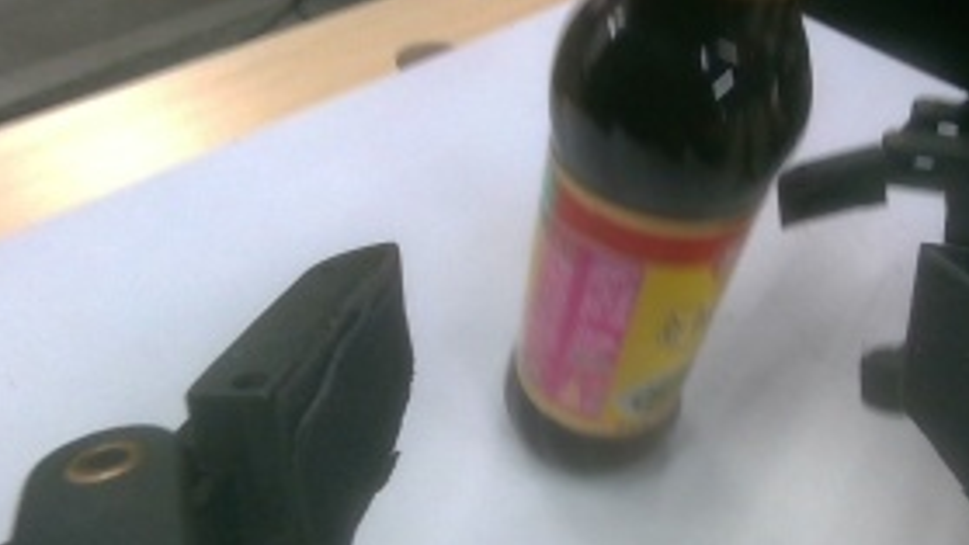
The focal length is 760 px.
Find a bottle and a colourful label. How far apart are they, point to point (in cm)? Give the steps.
Bottle: at (682, 78), depth ~ 16.9 cm
Colourful label: at (630, 272), depth ~ 20.0 cm
Offset across the image ~ 4.6 cm
Depth offset = 20.0 - 16.9 = 3.1 cm
Total distance = sqrt(offset across the image**2 + depth offset**2) = sqrt(4.6**2 + 3.1**2) = 5.5 cm
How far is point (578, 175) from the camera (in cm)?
18.9
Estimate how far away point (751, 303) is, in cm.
35.5
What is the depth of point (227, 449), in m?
0.07
